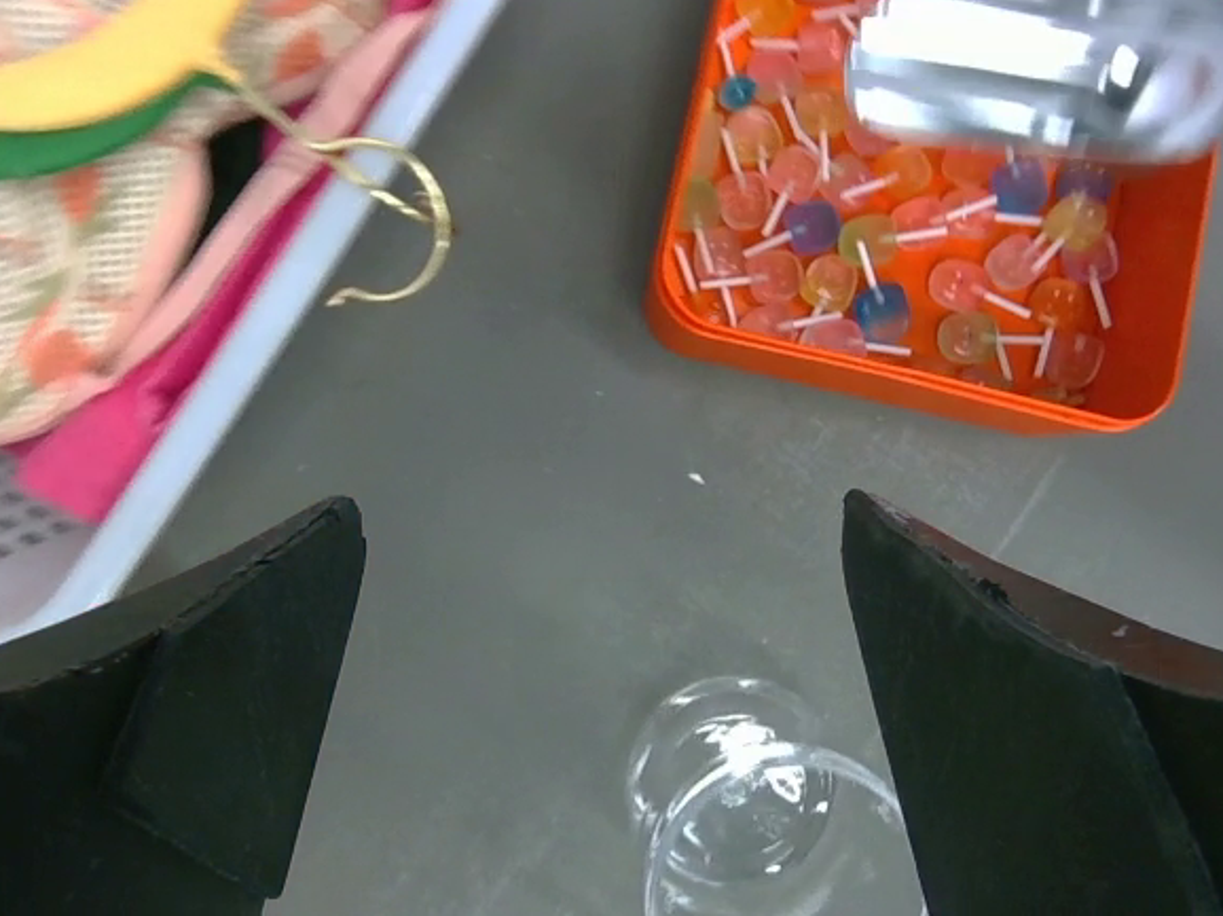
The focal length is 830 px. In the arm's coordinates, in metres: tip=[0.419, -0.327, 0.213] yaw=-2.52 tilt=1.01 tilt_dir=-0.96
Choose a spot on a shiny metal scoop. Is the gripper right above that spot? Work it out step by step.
Shiny metal scoop: pixel (1111, 58)
Where the gripper would land: (599, 520)
Offset right in the image ≈ 0.148 m
Offset up in the image ≈ 0.131 m
Image right, in the arm's axes = (cos(yaw), sin(yaw)) = (cos(-2.52), sin(-2.52)) = (-0.813, -0.582)
Image up, in the arm's axes = (-sin(yaw), cos(yaw)) = (0.582, -0.813)
Move = offset right * image right + offset up * image up = 0.148 * (-0.813, -0.582) + 0.131 * (0.582, -0.813) = (-0.044, -0.193) m
New position = tip + move = (0.419, -0.327) + (-0.044, -0.193) = (0.375, -0.520) m
Distance to move = sqrt((-0.044)^2 + (-0.193)^2) = 0.198 m
Lined up (within 0.02 m)? 0.198 >= 0.02, so no
